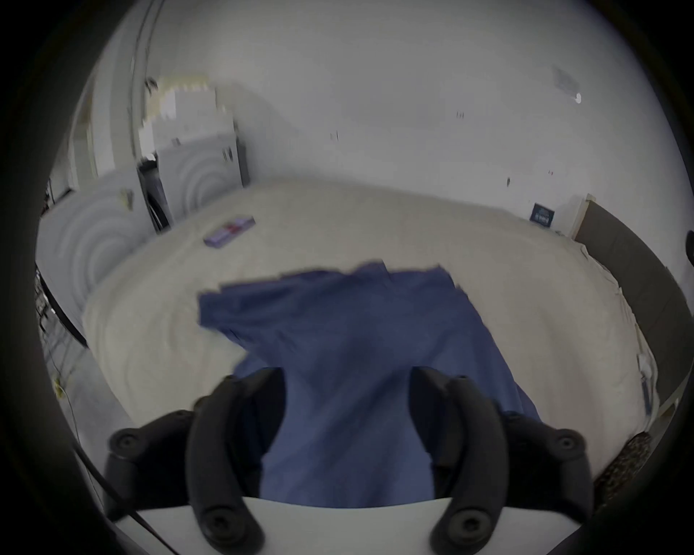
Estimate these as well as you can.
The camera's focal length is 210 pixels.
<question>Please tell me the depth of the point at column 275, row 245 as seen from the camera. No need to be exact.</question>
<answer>approximately 48 centimetres</answer>
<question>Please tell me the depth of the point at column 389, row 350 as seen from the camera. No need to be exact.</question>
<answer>approximately 27 centimetres</answer>
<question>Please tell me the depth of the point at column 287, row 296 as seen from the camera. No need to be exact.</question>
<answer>approximately 33 centimetres</answer>
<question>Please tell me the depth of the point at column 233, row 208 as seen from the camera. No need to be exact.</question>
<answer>approximately 69 centimetres</answer>
